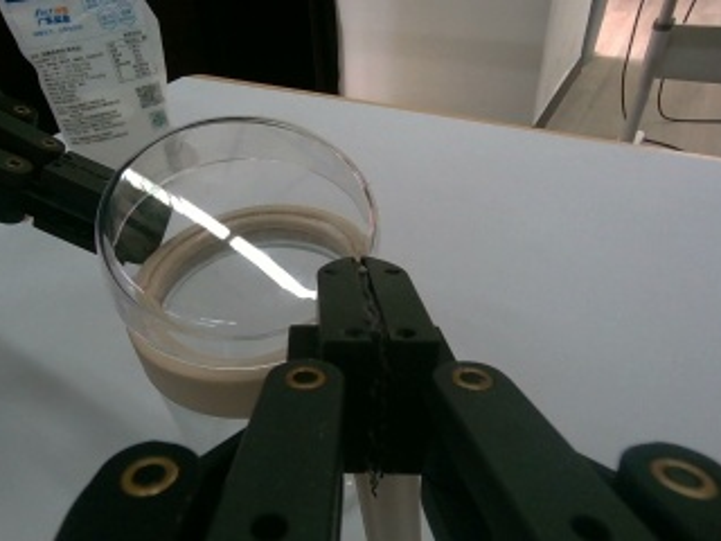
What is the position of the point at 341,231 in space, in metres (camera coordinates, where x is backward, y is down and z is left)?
(-0.162, -0.013, 0.007)

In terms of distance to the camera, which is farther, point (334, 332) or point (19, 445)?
point (19, 445)

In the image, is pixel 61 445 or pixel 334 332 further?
pixel 61 445

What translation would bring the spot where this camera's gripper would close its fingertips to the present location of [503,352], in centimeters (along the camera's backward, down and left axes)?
(-13.0, 3.3, -6.9)

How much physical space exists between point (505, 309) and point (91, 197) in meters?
0.202

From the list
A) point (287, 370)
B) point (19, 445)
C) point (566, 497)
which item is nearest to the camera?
point (566, 497)

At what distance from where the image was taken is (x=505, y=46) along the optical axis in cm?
154.5

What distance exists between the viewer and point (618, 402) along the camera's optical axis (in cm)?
22.0

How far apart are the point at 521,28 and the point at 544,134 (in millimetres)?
1289

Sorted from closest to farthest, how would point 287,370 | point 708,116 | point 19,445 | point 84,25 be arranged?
point 287,370 → point 19,445 → point 84,25 → point 708,116

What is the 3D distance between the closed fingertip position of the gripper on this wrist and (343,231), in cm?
5.3

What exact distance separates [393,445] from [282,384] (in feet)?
0.082

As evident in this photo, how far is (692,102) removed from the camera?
6.195 ft

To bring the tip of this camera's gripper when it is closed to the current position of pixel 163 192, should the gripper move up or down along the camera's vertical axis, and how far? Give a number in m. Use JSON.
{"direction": "up", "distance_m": 0.032}

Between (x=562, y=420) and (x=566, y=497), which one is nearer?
(x=566, y=497)

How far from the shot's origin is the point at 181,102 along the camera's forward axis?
52.2 centimetres

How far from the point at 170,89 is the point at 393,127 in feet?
0.954

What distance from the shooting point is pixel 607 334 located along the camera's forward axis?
0.812 feet

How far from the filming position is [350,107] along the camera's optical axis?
48.0cm

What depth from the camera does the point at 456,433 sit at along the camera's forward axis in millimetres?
64

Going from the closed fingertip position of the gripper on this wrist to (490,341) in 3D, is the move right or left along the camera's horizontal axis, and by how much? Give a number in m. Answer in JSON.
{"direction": "right", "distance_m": 0.065}

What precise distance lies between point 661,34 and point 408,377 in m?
1.623

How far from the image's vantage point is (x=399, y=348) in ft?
0.258

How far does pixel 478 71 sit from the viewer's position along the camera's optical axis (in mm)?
1624

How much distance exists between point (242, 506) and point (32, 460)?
0.216 metres

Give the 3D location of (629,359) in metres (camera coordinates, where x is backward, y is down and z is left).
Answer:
(-0.236, 0.041, -0.123)

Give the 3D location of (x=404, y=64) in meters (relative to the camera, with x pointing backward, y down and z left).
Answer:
(-1.708, -0.713, -0.148)
